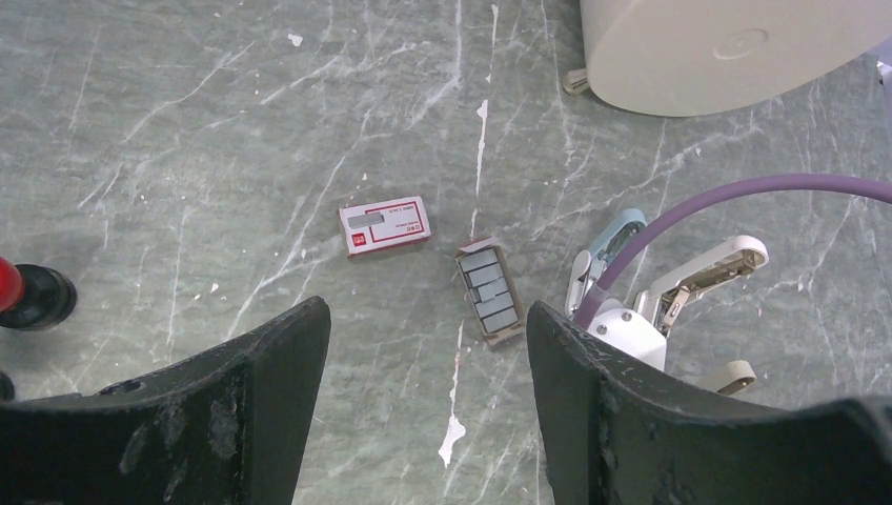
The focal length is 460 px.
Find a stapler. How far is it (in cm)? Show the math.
Pixel: (592, 260)
Edges: (567, 294), (636, 209)
Size in the image = √((636 - 567)² + (294 - 209)²) = 109 px
True size ≈ 9.5 cm
Distance = focal length · true size / size in the image = 460 · 9.5 / 109 = 40.1 cm
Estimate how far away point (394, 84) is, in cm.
41.2
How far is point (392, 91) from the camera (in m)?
0.410
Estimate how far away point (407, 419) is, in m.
0.351
